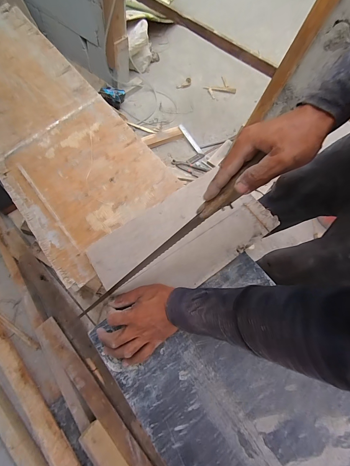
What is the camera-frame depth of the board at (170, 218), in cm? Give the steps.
Edge pixels: (105, 289), (251, 196)
Real size across the view: about 35.1 cm
Size in the image = sqrt((251 - 105)^2 + (289 - 196)^2) = 173 px
Focal length: about 250 px
Depth = focal length * real size / size in the image = 250 * 35.1 / 173 = 50.7 cm
